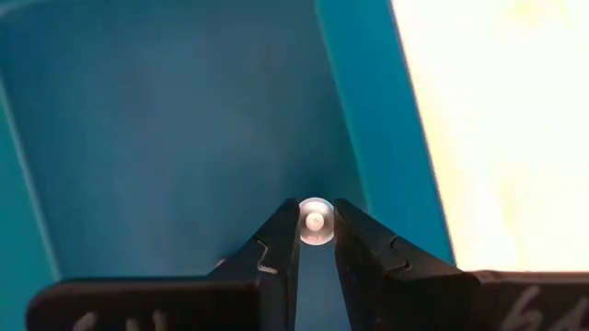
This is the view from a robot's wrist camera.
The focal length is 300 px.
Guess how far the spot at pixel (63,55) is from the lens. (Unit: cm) 15.1
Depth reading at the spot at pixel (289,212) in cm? 9.2
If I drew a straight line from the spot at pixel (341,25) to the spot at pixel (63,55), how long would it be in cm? 14.1
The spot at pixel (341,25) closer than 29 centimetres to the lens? yes
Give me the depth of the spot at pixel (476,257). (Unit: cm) 15.0
